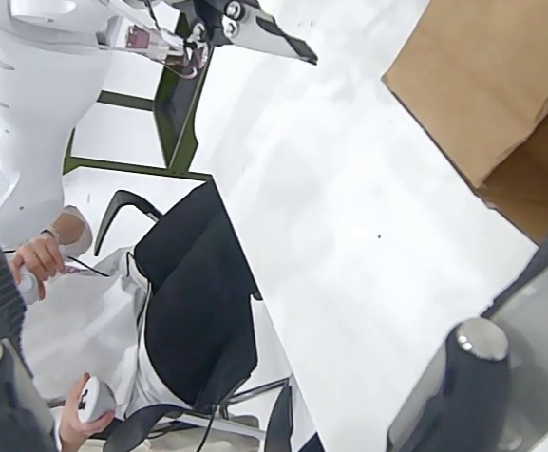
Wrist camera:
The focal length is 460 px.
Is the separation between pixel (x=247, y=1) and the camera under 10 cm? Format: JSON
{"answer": false}
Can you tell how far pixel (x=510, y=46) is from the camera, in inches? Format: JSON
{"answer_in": 6.3}
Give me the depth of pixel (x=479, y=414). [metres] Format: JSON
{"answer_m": 0.072}
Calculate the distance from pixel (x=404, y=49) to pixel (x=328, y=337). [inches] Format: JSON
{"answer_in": 10.1}
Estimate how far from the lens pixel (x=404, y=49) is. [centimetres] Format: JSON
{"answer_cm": 20.4}
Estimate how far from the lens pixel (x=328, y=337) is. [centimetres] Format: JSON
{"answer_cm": 39.2}
